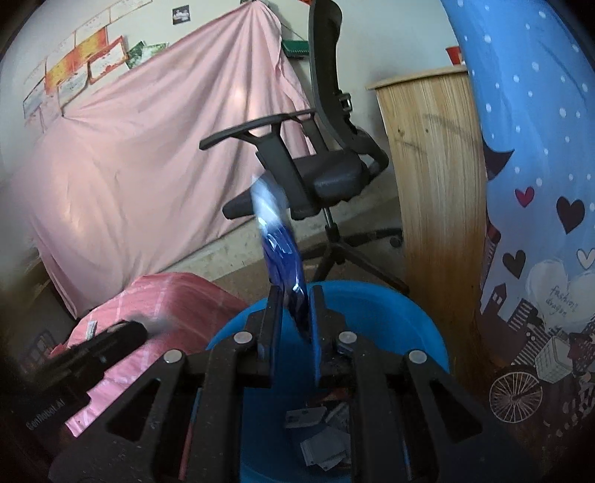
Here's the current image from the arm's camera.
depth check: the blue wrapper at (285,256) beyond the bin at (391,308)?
no
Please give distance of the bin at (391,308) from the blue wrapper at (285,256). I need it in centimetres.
18 cm
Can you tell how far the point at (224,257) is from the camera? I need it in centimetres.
126 cm
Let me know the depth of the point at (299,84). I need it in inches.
37 in
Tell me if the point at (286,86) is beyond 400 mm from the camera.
yes
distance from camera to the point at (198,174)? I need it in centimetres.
103 cm
